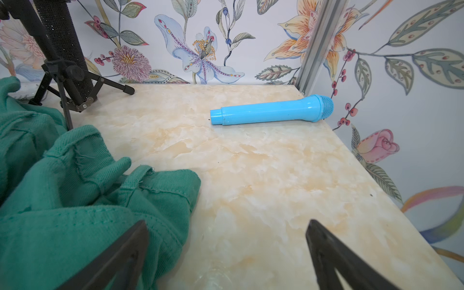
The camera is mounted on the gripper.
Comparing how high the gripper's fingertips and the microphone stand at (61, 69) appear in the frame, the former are lower.
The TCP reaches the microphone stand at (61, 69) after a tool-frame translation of 0.249 m to the left, 0.066 m up and 0.195 m forward.
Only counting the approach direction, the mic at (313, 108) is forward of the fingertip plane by 0.229 m.
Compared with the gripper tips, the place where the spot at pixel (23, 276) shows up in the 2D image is lower.
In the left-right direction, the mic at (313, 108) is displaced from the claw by 0.156 m to the right.
